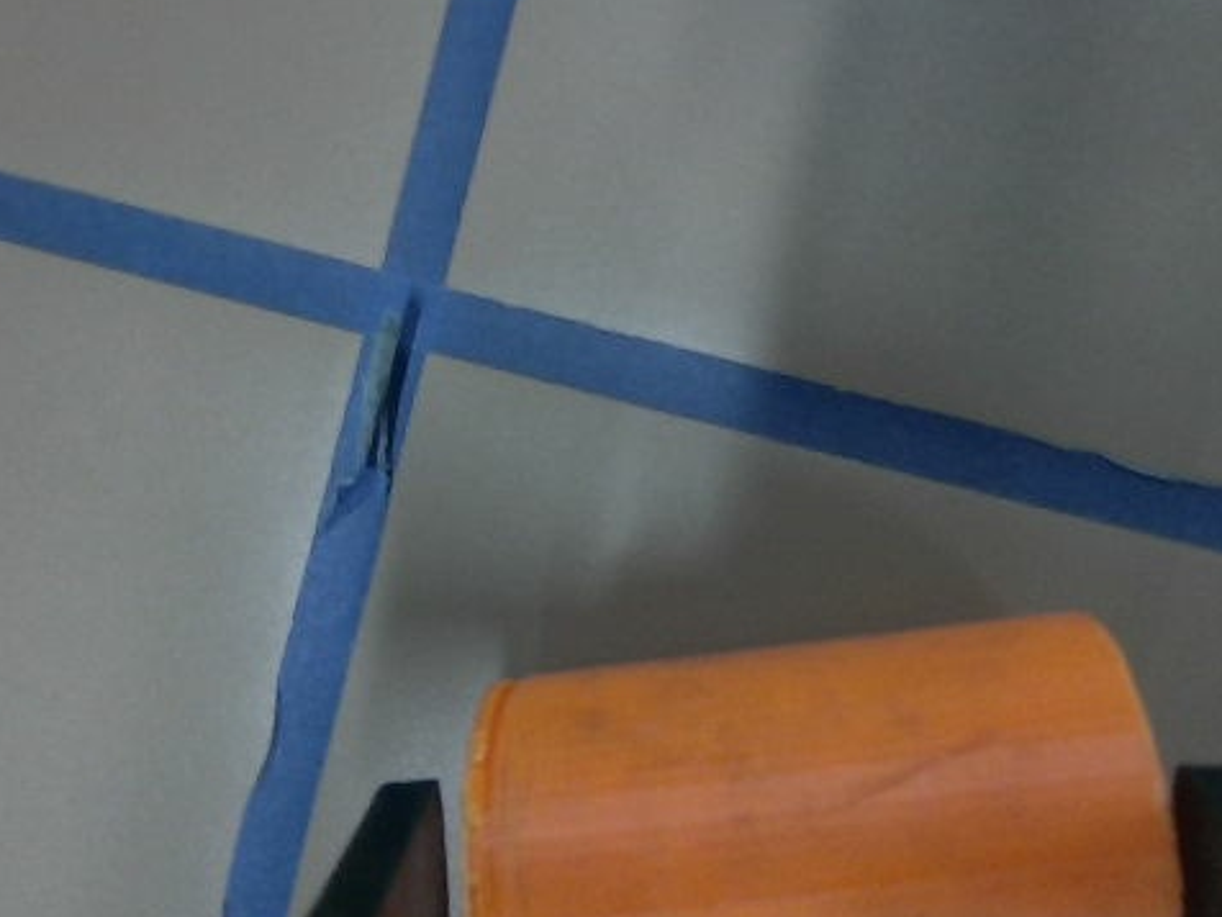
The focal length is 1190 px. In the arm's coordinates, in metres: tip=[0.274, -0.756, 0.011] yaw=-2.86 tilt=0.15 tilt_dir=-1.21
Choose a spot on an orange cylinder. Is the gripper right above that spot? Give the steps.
Orange cylinder: at (817, 766)
Where the gripper would land: (797, 801)
Offset right in the picture: about 0.002 m
Offset up in the picture: about 0.011 m
Picture right, in the arm's axes = (cos(yaw), sin(yaw)) = (cos(-2.86), sin(-2.86)) = (-0.961, -0.278)
Picture up, in the arm's axes = (-sin(yaw), cos(yaw)) = (0.278, -0.961)
Move = offset right * picture right + offset up * picture up = 0.002 * (-0.961, -0.278) + 0.011 * (0.278, -0.961) = (0.001, -0.011) m
Goal = tip + move = (0.274, -0.756) + (0.001, -0.011) = (0.275, -0.767) m
Distance to move = sqrt(0.001^2 + (-0.011)^2) = 0.011 m
Lined up (within 0.02 m)? 0.011 < 0.02, so yes
